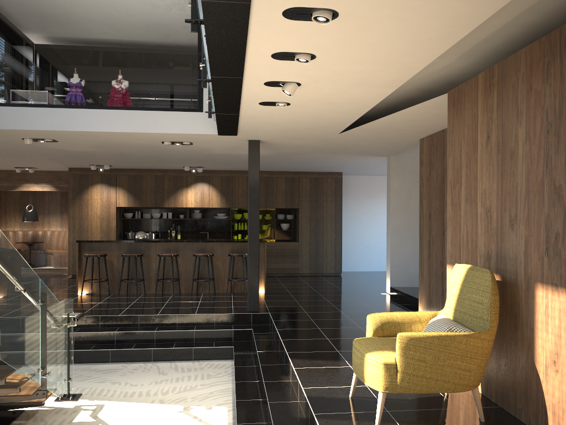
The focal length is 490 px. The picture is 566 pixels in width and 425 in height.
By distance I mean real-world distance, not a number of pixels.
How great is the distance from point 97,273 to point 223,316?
10.7 feet

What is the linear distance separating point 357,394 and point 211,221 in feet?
31.6

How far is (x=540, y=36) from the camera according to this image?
164 inches

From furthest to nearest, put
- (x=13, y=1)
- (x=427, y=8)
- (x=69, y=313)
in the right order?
1. (x=13, y=1)
2. (x=69, y=313)
3. (x=427, y=8)

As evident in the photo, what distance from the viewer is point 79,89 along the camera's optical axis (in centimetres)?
2653

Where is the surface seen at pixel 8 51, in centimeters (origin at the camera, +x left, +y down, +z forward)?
(1612, -984, 2873)

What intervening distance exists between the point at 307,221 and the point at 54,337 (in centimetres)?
827

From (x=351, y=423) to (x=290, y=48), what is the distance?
108 inches

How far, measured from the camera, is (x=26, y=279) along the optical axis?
4.40m

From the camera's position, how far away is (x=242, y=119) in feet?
20.2

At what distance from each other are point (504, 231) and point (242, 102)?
2909mm

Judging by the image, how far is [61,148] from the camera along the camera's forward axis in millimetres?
8700

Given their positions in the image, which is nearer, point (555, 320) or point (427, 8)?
point (427, 8)

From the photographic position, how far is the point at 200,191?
40.8 ft

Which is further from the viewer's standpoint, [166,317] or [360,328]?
[166,317]

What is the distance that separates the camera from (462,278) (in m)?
3.85

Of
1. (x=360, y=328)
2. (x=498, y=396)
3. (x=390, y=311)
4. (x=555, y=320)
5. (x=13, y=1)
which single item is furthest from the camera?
(x=13, y=1)

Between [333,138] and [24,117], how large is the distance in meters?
4.45

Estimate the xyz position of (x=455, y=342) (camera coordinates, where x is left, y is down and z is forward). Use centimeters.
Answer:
(-118, 85, 337)

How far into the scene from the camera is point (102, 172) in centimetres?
1217

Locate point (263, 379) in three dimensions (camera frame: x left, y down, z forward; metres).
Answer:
(0.20, 1.63, 4.99)

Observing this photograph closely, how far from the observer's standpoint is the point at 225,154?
9.39 meters
